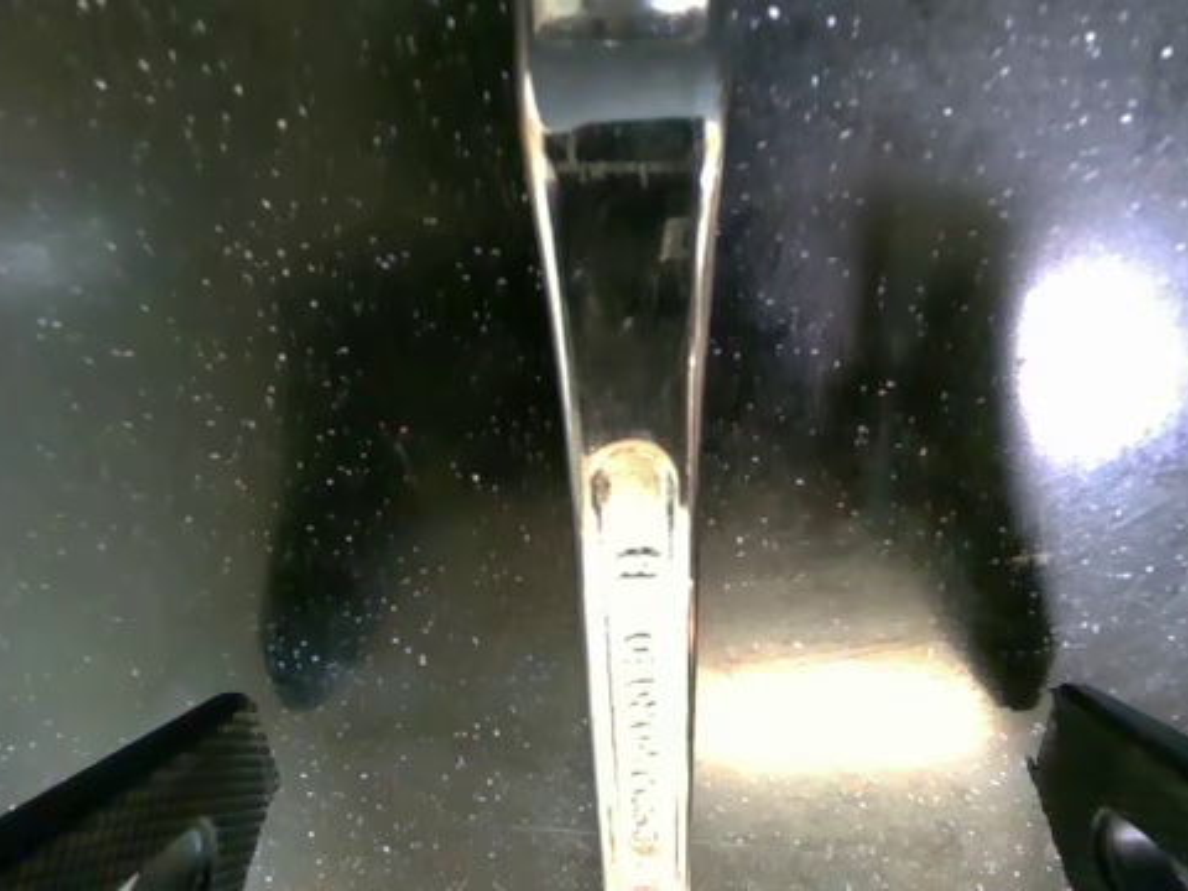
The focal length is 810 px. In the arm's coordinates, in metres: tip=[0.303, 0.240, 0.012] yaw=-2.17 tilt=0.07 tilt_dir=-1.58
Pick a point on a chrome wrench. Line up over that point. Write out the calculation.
Chrome wrench: at (619, 73)
Where the gripper would land: (636, 744)
Error right in the image ≈ -0.001 m
Error up in the image ≈ 0.073 m
Image right, in the arm's axes = (cos(yaw), sin(yaw)) = (cos(-2.17), sin(-2.17)) = (-0.564, -0.826)
Image up, in the arm's axes = (-sin(yaw), cos(yaw)) = (0.826, -0.564)
Move = error right · image right + error up · image up = -0.001 · (-0.564, -0.826) + 0.073 · (0.826, -0.564) = (0.061, -0.040) m
New position = tip + move = (0.303, 0.240) + (0.061, -0.040) = (0.364, 0.200) m
Distance to move = √(0.061² + (-0.040)²) = 0.073 m
Lined up already (within 0.02 m)? 0.073 ≥ 0.02, so no
